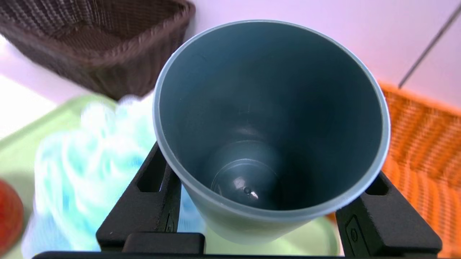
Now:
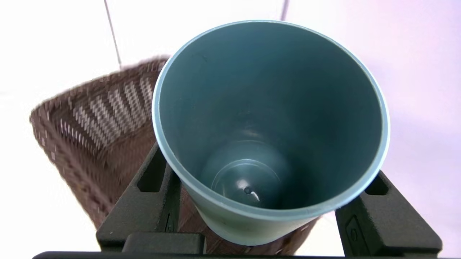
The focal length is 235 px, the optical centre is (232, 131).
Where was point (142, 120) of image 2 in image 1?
[59, 24]
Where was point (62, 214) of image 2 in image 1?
[2, 84]
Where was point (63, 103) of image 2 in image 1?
out of view
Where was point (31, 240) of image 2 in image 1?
out of view
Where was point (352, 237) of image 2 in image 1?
on the gripper
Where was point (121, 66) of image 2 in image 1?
out of view
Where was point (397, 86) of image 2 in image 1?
out of view
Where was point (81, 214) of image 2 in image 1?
[19, 83]
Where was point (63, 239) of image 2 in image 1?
[8, 95]
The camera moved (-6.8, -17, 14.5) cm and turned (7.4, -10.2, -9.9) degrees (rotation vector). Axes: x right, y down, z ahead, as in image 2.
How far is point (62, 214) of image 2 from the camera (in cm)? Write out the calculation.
In image 1: (2, 84)
Lens distortion: small
With the camera's turn undone = (2, 84) rotated by (-7.4, 10.2, 9.9) degrees = (83, 90)
Shift in y = 90 - 214 = -124 px
Pixels from centre = 90 - 131 = -41 px
Depth = (focal length * move down - pixels from centre * move ahead) / shift = (235 * (-17) - (-41) * 14.5) / (-124) = (-3995 - (-594.5)) / (-124) = -3400.5 / (-124) = 27.4 cm
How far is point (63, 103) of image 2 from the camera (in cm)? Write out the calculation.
In image 1: out of view, so can't triangulate
Depth by eye ~ 26.7 cm
